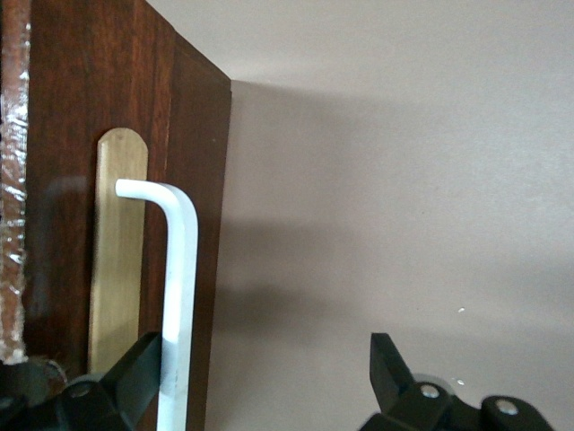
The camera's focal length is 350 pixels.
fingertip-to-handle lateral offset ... left by 3.5 cm
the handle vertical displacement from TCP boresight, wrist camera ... up by 6.8 cm
